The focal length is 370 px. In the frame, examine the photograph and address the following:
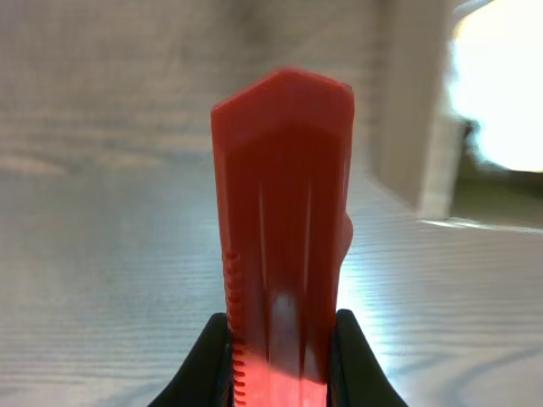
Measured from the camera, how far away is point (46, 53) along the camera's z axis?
245mm

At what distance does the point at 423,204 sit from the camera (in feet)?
0.565

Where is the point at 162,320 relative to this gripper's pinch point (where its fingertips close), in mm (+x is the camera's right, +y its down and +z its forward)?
(-88, 61, 202)

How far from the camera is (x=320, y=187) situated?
0.066 meters

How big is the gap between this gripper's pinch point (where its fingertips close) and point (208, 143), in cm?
18.8

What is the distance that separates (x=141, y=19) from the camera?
240 mm

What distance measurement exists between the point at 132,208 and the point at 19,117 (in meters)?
0.099

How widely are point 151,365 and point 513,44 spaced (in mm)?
327

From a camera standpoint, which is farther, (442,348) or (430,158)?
(442,348)

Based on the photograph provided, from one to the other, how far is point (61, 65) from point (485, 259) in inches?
13.44

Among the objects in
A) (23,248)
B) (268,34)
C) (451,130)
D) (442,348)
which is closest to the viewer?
(451,130)

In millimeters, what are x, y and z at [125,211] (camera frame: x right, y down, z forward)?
(-109, 6, 273)

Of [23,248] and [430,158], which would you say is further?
[23,248]

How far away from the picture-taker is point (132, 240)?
27.9 centimetres

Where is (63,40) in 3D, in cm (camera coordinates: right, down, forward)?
(-13.8, -10.9, 24.3)

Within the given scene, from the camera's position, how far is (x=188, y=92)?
9.92 inches

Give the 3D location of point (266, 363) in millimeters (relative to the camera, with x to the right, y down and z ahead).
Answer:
(-1, 34, 78)

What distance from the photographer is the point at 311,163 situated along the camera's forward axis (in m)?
0.065

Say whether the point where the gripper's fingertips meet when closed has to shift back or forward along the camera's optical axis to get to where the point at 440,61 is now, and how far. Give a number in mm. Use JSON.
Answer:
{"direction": "forward", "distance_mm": 65}

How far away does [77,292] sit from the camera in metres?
0.290

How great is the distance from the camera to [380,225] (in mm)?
278

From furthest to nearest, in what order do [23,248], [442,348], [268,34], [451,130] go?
1. [442,348]
2. [23,248]
3. [268,34]
4. [451,130]

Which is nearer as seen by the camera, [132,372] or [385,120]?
[385,120]

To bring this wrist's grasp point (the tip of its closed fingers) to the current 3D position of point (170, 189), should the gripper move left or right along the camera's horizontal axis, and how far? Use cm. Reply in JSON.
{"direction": "left", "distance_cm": 7.3}

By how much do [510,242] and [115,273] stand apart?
1.010 feet

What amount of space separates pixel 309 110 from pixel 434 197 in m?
0.129

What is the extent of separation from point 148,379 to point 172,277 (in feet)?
0.325
